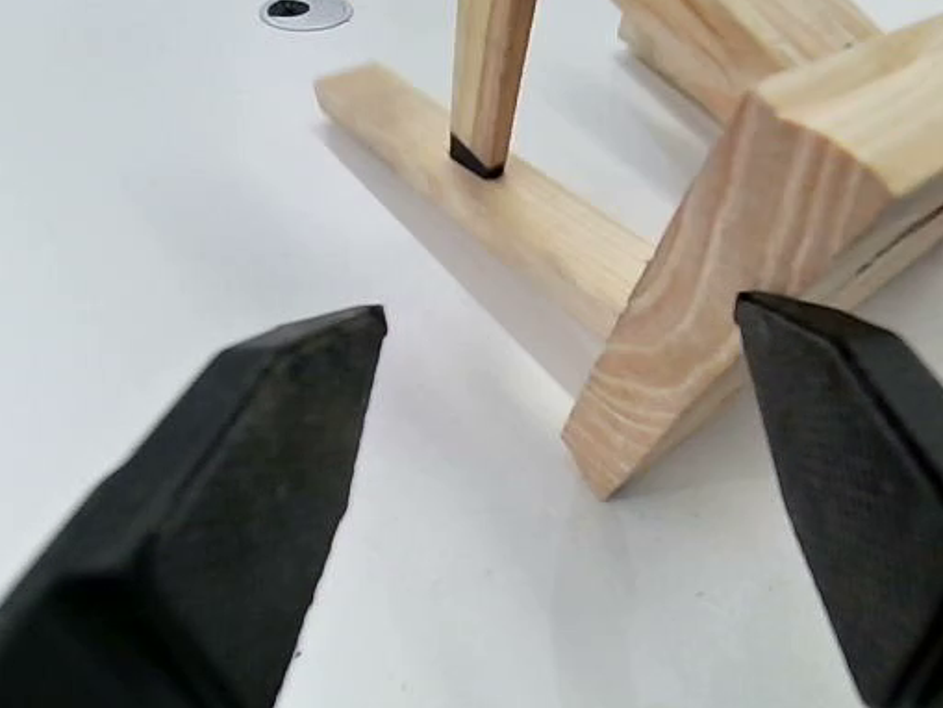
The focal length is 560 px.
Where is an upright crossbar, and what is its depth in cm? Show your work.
Position in the image: (499, 26)
Edges: (456, 9), (532, 14)
Span in the image = sqrt((532 - 456)^2 + (14 - 9)^2) = 76 px
True span: about 3.0 cm
Distance from the camera = focal length * true span / span in the image = 560 * 3.0 / 76 = 22.1 cm
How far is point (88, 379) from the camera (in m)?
0.197
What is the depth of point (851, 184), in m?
0.084
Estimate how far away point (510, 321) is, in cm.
23.2
